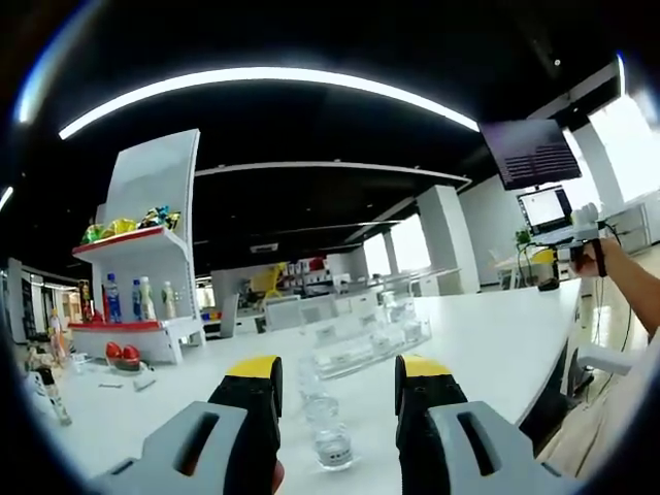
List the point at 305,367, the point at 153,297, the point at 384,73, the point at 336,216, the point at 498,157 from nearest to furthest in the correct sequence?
the point at 305,367, the point at 498,157, the point at 153,297, the point at 384,73, the point at 336,216

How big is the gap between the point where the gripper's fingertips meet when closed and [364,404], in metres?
0.265

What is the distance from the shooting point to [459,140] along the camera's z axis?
120.50 inches

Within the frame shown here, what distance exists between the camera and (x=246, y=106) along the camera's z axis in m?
1.880

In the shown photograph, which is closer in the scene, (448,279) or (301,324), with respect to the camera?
(301,324)

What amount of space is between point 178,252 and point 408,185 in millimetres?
4551

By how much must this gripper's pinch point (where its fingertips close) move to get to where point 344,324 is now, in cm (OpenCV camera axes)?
(2.3, 13.5, 40.8)

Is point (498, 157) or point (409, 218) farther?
point (409, 218)

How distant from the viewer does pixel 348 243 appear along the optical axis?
246.80 inches

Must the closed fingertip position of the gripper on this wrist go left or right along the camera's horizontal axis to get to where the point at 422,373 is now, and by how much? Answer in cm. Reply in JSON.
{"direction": "right", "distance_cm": 3.8}

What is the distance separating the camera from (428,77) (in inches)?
67.68

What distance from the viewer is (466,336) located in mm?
457

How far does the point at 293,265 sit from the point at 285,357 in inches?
221.38

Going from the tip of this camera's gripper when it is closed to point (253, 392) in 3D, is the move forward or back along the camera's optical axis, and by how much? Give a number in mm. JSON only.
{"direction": "back", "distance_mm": 57}

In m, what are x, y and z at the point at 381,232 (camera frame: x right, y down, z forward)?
(1.251, -0.529, 6.094)

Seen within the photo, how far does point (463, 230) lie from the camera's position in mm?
4247

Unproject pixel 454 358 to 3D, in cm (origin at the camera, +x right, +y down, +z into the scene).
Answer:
(24.5, 22.3, 36.8)

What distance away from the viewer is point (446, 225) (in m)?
4.172

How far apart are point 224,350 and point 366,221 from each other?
18.142ft

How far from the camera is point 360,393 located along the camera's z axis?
0.334 meters

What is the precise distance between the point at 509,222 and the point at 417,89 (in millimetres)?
3725

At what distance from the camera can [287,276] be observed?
6196 millimetres

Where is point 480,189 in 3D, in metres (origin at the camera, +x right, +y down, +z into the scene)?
(3.552, -1.538, 4.415)

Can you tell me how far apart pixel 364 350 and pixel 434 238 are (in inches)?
180.89

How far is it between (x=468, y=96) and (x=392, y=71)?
1.194 m

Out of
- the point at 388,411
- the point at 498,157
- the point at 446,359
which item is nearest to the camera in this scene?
the point at 388,411

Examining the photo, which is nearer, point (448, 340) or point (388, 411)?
point (388, 411)
